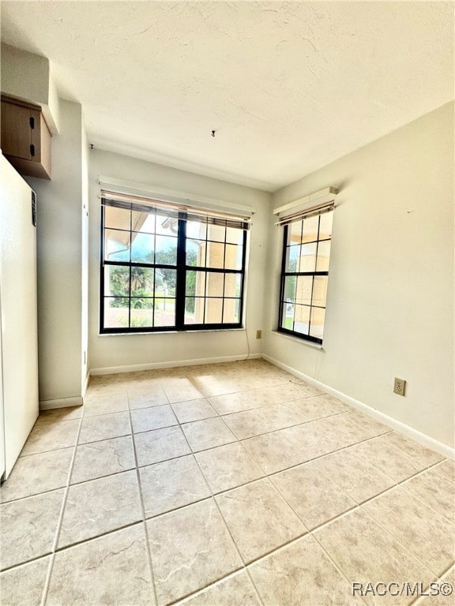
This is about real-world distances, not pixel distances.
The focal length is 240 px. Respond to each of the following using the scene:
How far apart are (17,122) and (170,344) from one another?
2.34 m

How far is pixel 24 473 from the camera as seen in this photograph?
1332 millimetres

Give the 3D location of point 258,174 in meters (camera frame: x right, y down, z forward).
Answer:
(0.38, -1.58, 2.94)

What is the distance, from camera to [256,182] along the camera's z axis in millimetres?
3168

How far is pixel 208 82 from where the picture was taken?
1602 millimetres

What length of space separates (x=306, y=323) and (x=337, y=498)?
1898 mm

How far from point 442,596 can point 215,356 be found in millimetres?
2645

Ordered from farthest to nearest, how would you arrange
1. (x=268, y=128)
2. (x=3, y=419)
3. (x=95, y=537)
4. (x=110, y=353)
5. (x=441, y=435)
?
(x=110, y=353)
(x=268, y=128)
(x=441, y=435)
(x=3, y=419)
(x=95, y=537)

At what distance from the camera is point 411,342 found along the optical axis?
6.06ft

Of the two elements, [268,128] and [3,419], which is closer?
[3,419]

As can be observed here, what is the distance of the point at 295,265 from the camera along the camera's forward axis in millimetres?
3139

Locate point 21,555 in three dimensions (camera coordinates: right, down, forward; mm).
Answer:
(-812, 996, 946)

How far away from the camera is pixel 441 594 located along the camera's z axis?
892 millimetres

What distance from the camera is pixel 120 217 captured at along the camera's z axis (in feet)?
8.92

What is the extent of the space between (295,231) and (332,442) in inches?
96.0

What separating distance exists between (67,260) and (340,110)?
94.6 inches

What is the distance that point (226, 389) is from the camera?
2527 millimetres

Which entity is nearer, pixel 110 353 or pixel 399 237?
pixel 399 237

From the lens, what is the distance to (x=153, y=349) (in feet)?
9.69

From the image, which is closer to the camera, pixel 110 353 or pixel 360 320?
pixel 360 320

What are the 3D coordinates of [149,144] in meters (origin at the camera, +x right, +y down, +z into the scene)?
(-0.77, -1.58, 2.37)

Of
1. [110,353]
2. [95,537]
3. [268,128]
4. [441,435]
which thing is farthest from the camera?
[110,353]

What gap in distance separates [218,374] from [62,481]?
5.95ft
